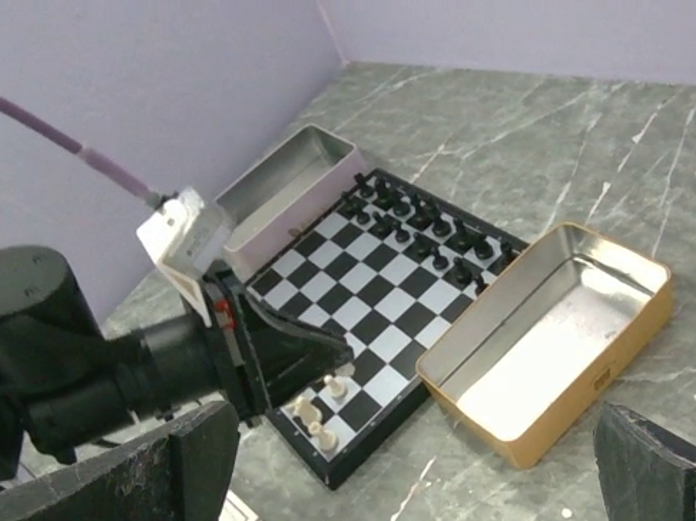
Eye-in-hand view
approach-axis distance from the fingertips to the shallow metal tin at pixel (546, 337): 10.4 inches
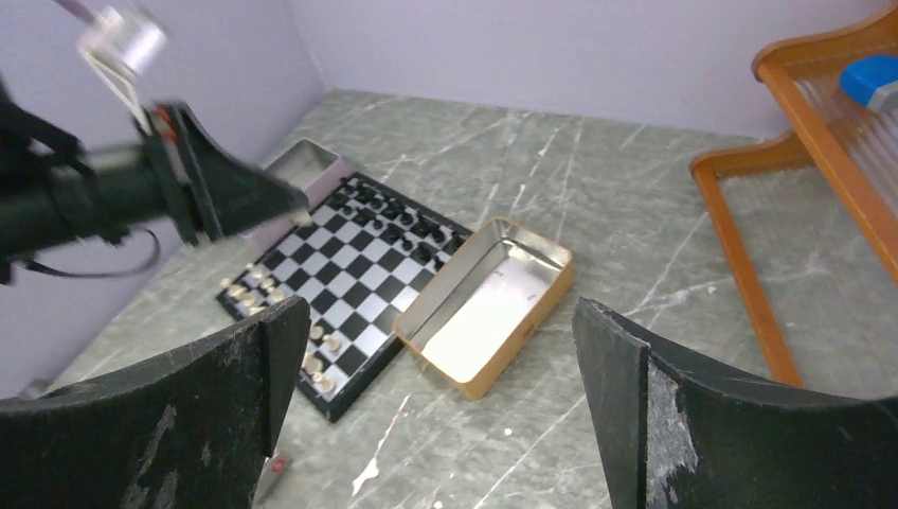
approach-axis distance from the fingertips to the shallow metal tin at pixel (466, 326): 7.8 inches
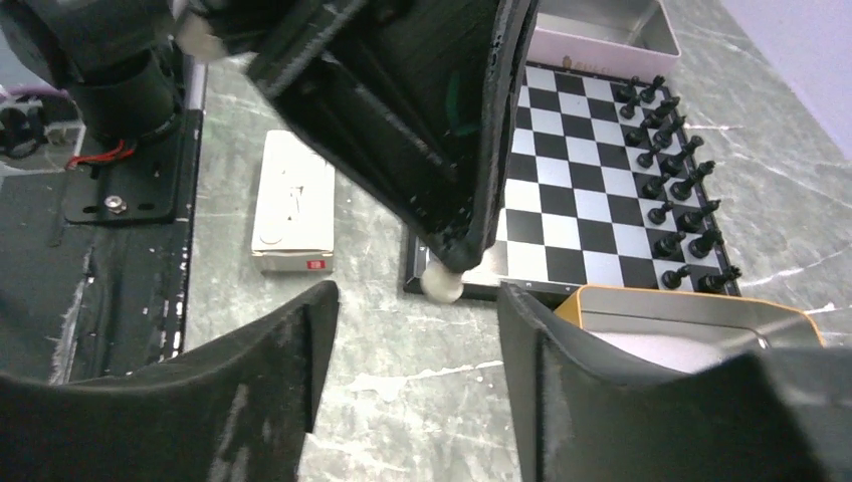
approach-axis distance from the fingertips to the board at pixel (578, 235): 6.1 inches
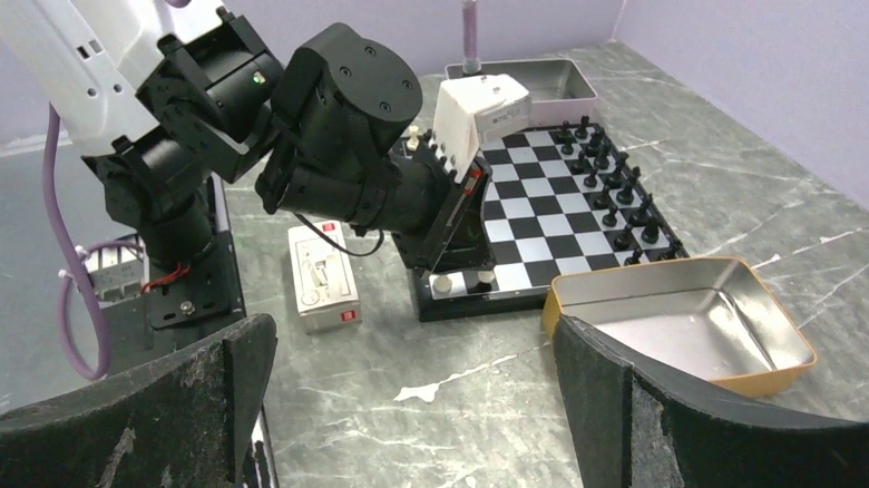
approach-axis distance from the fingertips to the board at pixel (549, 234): 10.7 inches
